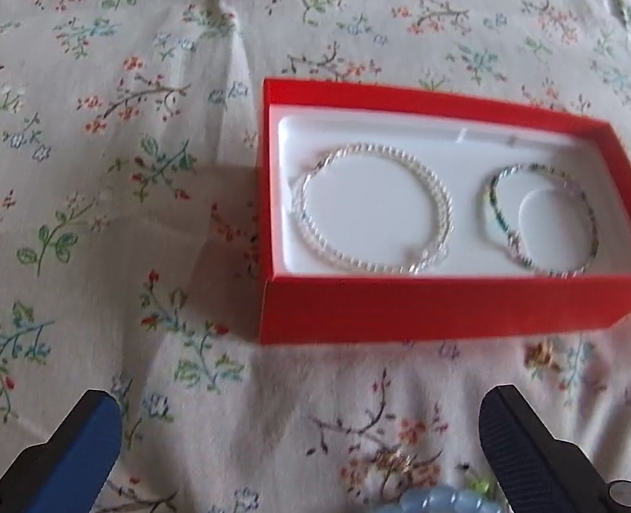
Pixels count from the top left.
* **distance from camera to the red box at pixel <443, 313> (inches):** 6.9
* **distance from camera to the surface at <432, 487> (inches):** 6.8
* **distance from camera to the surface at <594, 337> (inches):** 8.4
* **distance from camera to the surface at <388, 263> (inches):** 7.1
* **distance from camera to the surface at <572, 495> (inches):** 2.7
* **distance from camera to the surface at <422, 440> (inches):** 7.2
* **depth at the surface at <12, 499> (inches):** 2.5
